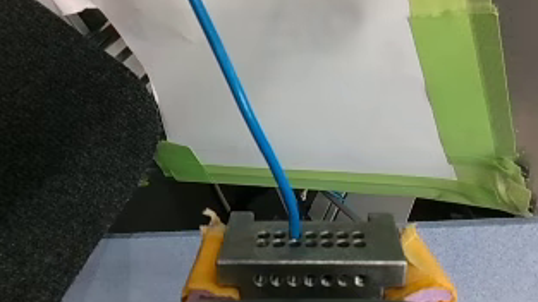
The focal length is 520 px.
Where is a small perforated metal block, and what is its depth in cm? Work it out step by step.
Pixel: (342, 261)
Opposite edges: (219, 255), (403, 255)
Size in the image = 403 − 219 = 184 px
Physical size ≈ 3.9 cm
Depth = focal length × physical size / size in the image = 520 × 3.9 / 184 = 11.0 cm
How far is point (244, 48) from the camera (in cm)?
34.8
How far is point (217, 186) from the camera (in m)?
0.840
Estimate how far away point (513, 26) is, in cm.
24.9
